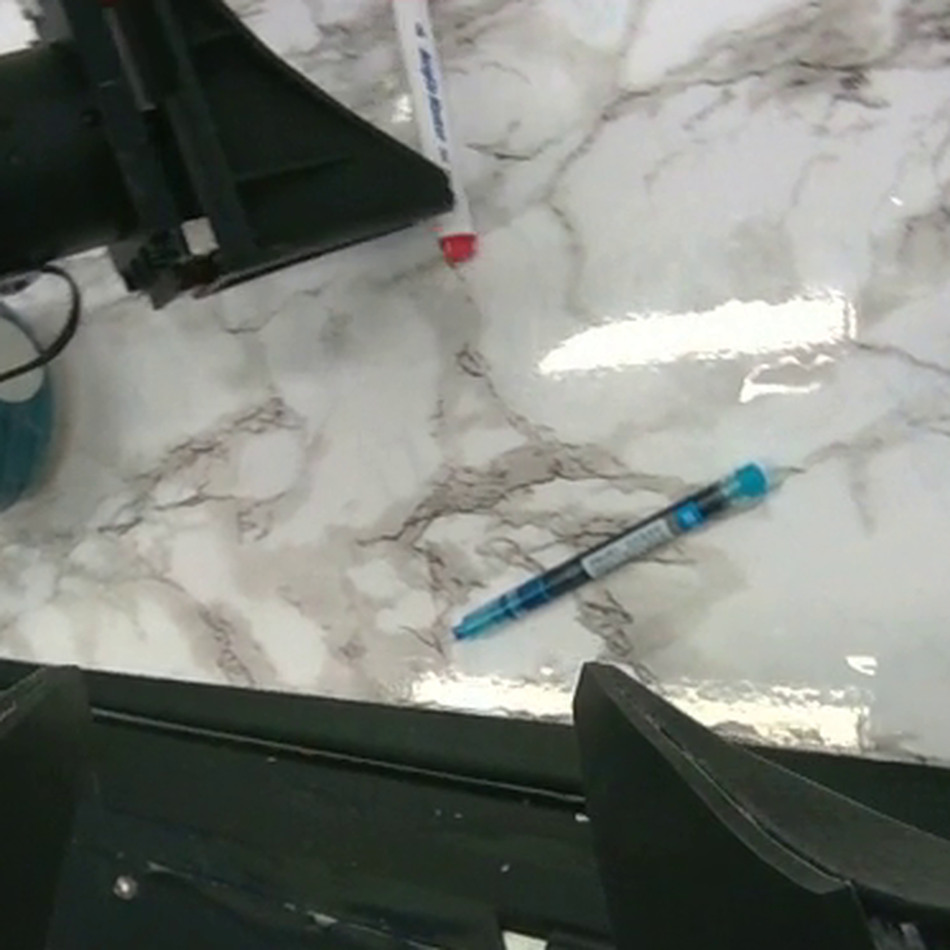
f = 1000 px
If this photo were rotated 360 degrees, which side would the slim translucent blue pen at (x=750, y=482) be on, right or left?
right
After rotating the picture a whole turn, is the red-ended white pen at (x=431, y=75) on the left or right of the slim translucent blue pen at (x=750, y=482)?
left
